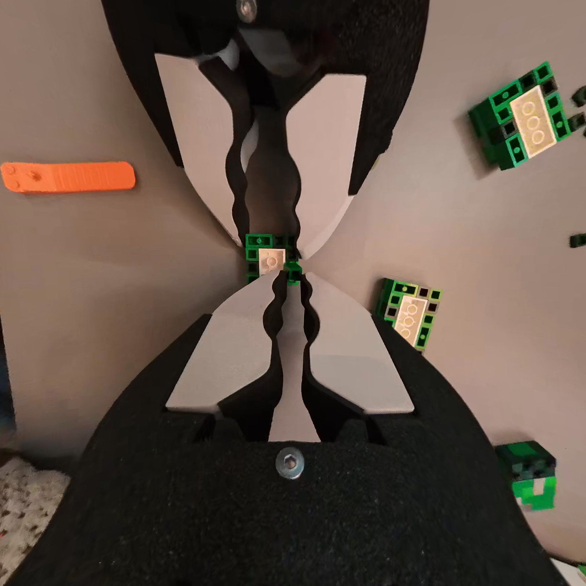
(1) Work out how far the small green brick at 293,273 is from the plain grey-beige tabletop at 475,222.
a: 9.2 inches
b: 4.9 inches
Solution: b: 4.9 inches
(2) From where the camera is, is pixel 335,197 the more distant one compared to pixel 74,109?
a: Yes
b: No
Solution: b: No
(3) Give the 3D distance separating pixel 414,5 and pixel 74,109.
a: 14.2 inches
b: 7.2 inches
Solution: b: 7.2 inches
